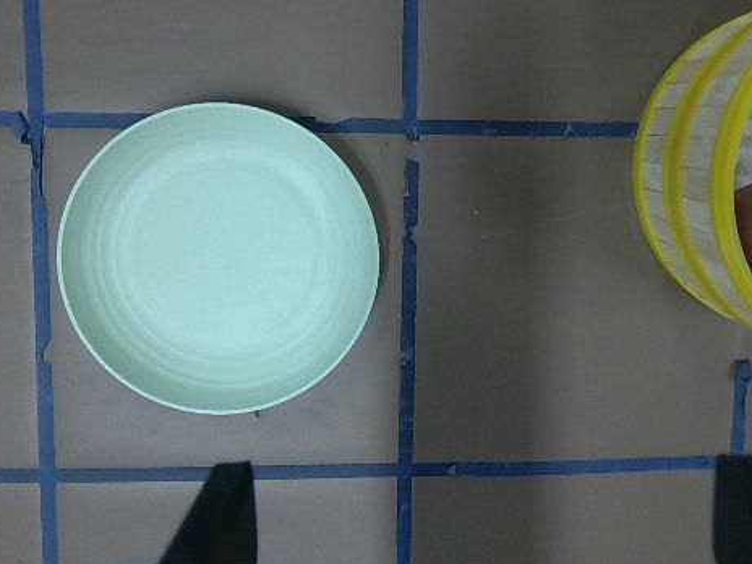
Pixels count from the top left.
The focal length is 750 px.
Is the pale green plate near (217,260) positioned less than 20 centimetres from the arm's fingertips? Write 1 for yes and 0 for no.
0
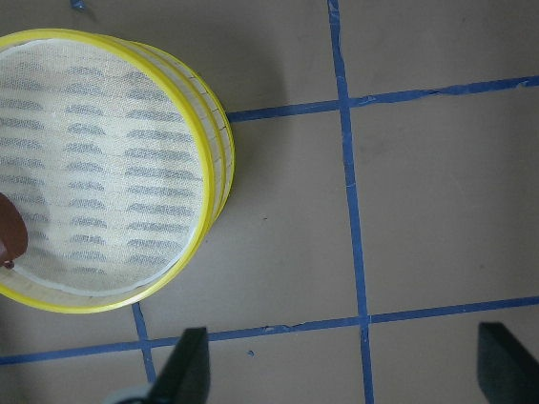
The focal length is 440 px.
Is the steamer near (215,151) positioned less than 40 centimetres from the arm's fingertips? Write 1 for yes and 0 for no.
1
